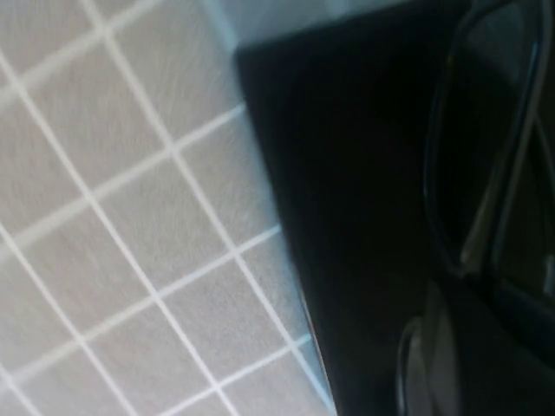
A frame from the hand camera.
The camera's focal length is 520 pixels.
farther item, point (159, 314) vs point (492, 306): point (159, 314)
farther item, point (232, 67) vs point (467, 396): point (232, 67)
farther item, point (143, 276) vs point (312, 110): point (143, 276)
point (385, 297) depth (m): 0.21
